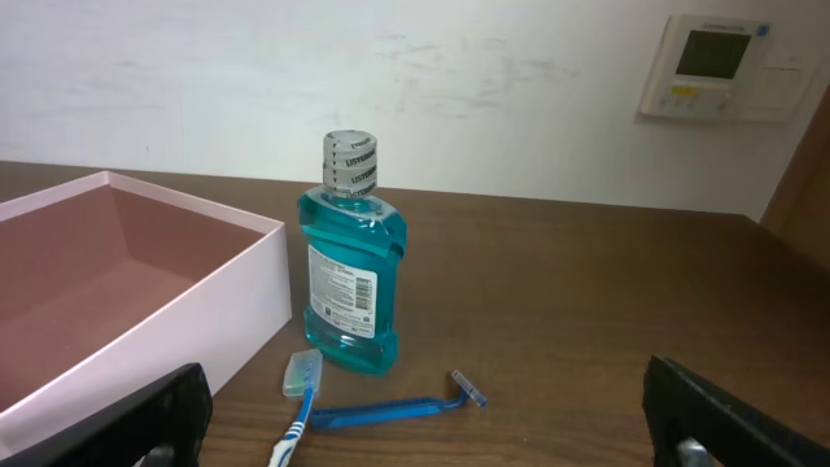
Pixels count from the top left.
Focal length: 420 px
- sideways and vertical correction to aim the gripper at the blue razor near (x=330, y=419), in cm? Format: JSON Positive means right and up.
- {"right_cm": -5.3, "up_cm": -15.1}
- Compared with the jaws, is the toothbrush near (x=304, y=371) on the left or the right? Format: JSON
- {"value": "left"}
- left or right of the gripper, the mouthwash near (x=353, y=226)? Format: JSON
- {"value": "left"}
- Distance the end effector must still advance to come level with the toothbrush near (x=304, y=371), in cm? Format: JSON
- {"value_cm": 16.0}
- Range to the blue razor near (x=330, y=419), in cm? Format: JSON
- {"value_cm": 26.9}
- Robot, how far forward along the approach axis is the mouthwash near (x=353, y=226) from your fingertips, in cm? Format: JSON
- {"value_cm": 16.0}
